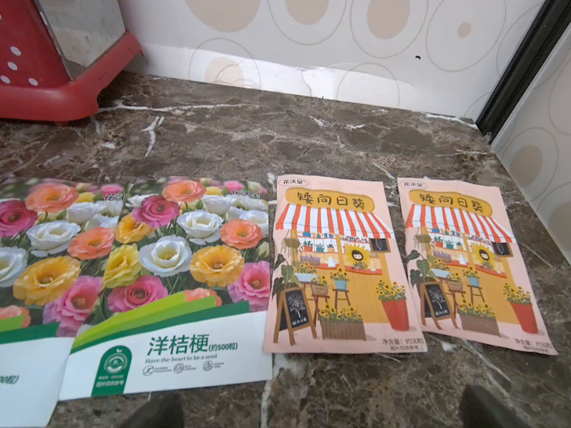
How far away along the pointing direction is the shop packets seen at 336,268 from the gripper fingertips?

141 mm.

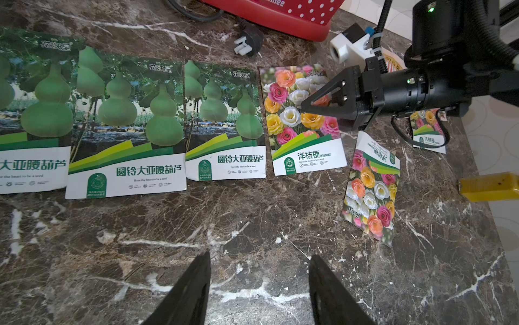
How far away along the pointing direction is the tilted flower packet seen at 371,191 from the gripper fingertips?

211 mm.

